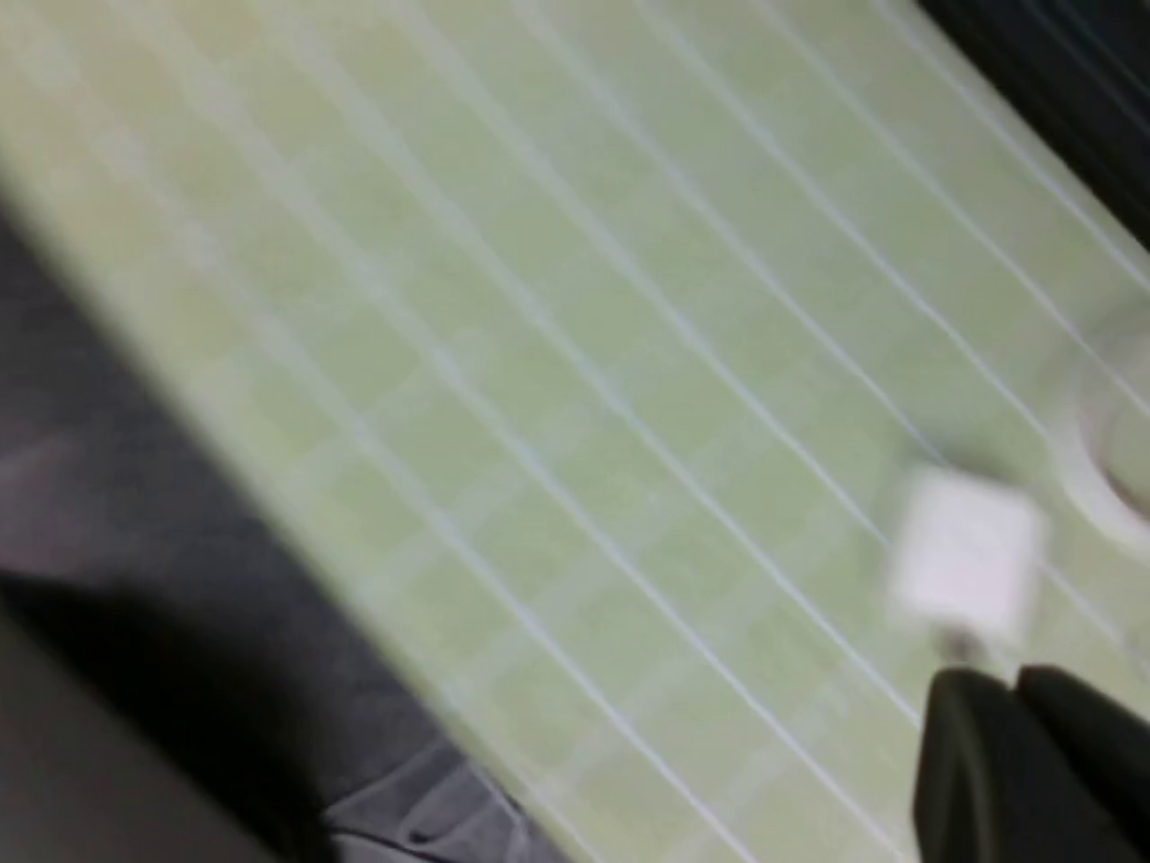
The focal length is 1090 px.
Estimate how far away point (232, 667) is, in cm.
117.0
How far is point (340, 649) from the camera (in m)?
1.189
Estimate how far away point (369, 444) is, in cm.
42.4
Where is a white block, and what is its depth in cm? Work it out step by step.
Location: (973, 540)
Endpoints: (951, 628), (987, 481)
Size in the image = √((987 - 951)² + (628 - 481)²) = 151 px
Actual size ≈ 5.8 cm
Depth = focal length × actual size / size in the image = 1090 × 5.8 / 151 = 41.9 cm
